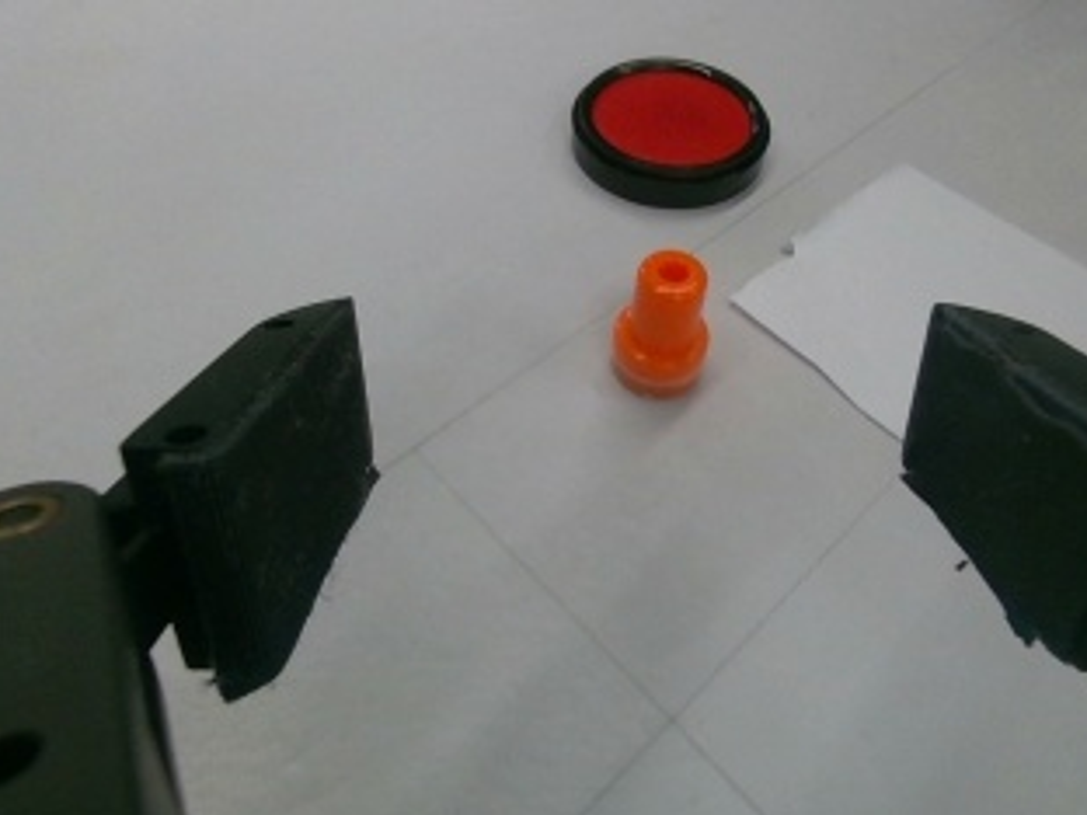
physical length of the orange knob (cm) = 3.8
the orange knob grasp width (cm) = 2.3
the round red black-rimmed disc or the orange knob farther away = round red black-rimmed disc
